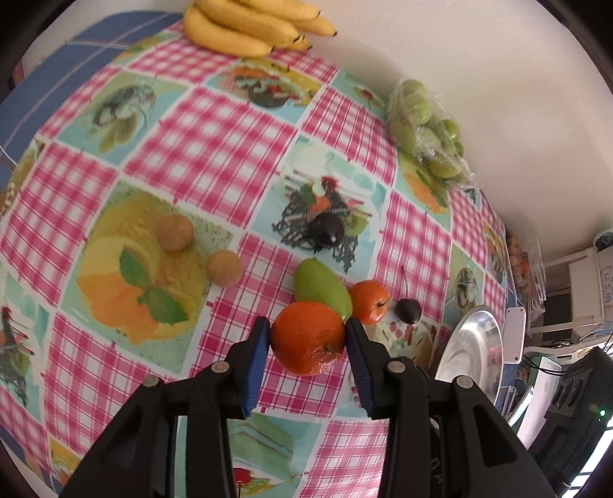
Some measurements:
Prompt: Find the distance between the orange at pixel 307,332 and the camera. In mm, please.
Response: 106 millimetres from the camera.

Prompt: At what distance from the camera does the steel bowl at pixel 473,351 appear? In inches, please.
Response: 11 inches or so.

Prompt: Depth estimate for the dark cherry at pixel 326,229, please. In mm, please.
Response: Somewhere near 184 millimetres.

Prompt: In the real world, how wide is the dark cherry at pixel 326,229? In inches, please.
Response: 1 inch or so.

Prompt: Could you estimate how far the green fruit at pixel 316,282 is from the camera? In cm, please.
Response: 16 centimetres from the camera.

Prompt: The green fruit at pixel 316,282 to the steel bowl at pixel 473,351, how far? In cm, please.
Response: Somewhere around 30 centimetres.

